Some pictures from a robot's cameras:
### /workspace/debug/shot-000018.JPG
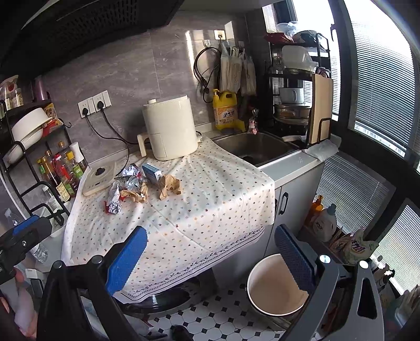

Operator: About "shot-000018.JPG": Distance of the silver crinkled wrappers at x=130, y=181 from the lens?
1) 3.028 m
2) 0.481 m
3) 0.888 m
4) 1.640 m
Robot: 2
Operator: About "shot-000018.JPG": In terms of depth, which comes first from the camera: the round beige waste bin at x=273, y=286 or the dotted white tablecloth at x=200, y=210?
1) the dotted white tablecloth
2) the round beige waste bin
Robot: 1
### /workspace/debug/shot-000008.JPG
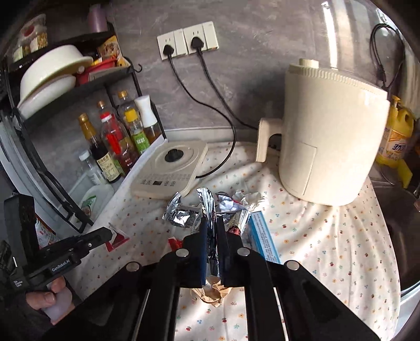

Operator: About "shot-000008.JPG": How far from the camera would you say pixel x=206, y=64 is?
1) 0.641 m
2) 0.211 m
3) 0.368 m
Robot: 3
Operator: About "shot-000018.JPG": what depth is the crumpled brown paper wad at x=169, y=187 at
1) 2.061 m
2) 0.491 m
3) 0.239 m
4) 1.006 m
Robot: 2
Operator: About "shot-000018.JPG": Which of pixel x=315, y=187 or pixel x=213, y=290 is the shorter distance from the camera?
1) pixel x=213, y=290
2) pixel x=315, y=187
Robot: 2
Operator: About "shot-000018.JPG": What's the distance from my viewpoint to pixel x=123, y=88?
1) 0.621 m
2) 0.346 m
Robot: 1
